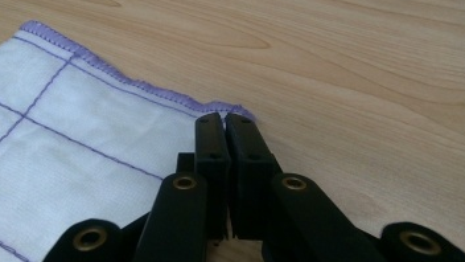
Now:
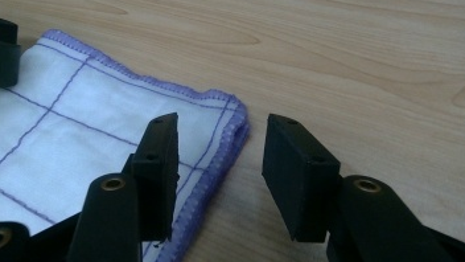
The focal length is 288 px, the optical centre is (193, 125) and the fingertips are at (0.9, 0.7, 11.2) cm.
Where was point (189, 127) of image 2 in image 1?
[189, 144]
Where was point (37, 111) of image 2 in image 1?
[9, 118]
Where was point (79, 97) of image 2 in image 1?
[60, 102]
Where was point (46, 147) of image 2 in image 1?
[18, 163]
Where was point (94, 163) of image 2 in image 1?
[74, 185]
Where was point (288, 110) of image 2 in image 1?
[302, 129]
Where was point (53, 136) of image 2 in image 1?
[26, 150]
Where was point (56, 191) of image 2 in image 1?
[26, 218]
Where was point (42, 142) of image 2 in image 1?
[13, 156]
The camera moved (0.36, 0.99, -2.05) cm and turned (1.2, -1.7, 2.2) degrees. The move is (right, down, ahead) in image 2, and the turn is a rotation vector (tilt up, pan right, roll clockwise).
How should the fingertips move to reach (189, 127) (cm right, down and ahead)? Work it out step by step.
In image 1: (189, 144)
Lens distortion: small
Corrected for the turn = (189, 144) rotated by (-1.2, 1.7, -2.2) degrees = (198, 150)
Disparity in y = 150 - 127 = 23 px
Pixels from centre = 150 - 125 = 25 px
Depth = (focal length * move down - pixels from centre * move ahead) / disparity = (288 * 0.99 - 25 * (-2.05)) / 23 = (285.12 - (-51.25)) / 23 = 336.37 / 23 = 14.6 cm
Right of the camera = (x - centre x) * depth / focal length = (189 - 193) * 14.6 / 288 = -0.2 cm
Down from the camera = (y - centre y) * depth / focal length = (127 - 125) * 14.6 / 288 = 0.1 cm
Offset = (right, down, depth) - fingertips = (-0.2, 0.1, 14.6) - (0.9, 0.7, 11.2) = (-1.1, -0.6, 3.4) cm
Between the fingers? no
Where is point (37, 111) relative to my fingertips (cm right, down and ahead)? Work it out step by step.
In image 1: (9, 118)
Lens distortion: small
Corrected for the turn = (9, 118) rotated by (-1.2, 1.7, -2.2) degrees = (21, 131)
Disparity in y = 131 - 111 = 20 px
Pixels from centre = 131 - 125 = 6 px
Depth = (focal length * move down - pixels from centre * move ahead) / disparity = (288 * 0.99 - 6 * (-2.05)) / 20 = (285.12 - (-12.3)) / 20 = 297.42 / 20 = 14.9 cm
Right of the camera = (x - centre x) * depth / focal length = (37 - 193) * 14.9 / 288 = -8.1 cm
Down from the camera = (y - centre y) * depth / focal length = (111 - 125) * 14.9 / 288 = -0.7 cm
Offset = (right, down, depth) - fingertips = (-8.1, -0.7, 14.9) - (0.9, 0.7, 11.2) = (-9.0, -1.4, 3.7) cm
Between the fingers? no
